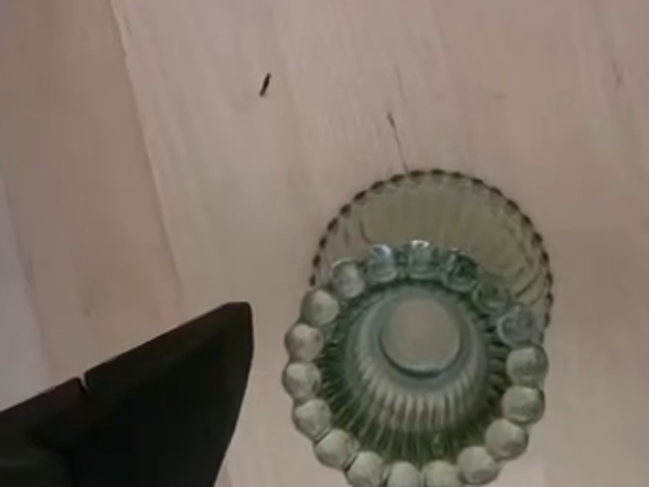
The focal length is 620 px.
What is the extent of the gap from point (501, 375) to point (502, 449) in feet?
0.035

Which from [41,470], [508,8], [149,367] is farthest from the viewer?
[508,8]

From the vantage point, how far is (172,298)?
19.4cm

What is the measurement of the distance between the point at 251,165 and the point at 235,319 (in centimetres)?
9.2

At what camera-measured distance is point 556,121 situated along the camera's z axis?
0.168 meters

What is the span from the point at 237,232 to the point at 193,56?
2.12 inches

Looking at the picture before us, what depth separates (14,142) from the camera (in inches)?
7.89

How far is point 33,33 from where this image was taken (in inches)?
7.76

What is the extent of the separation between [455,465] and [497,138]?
108mm

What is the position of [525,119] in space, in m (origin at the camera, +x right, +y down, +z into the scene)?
(0.058, -0.035, 0.170)

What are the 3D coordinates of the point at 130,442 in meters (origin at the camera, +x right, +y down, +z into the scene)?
(-0.021, 0.022, 0.072)

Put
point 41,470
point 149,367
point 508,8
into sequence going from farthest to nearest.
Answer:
point 508,8
point 149,367
point 41,470

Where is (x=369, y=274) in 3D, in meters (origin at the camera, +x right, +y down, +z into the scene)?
(0.007, 0.005, 0.092)

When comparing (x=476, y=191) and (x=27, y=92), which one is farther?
(x=27, y=92)

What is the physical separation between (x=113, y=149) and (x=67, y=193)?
0.065 ft

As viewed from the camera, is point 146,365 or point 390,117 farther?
point 390,117

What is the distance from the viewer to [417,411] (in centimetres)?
9.2

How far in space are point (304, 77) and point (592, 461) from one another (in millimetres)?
140

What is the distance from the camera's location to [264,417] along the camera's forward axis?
0.626ft

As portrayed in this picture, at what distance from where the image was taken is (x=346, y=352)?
0.308 feet

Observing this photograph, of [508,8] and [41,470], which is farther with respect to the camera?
[508,8]

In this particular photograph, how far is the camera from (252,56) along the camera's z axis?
18.4cm

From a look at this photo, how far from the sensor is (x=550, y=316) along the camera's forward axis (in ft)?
0.564
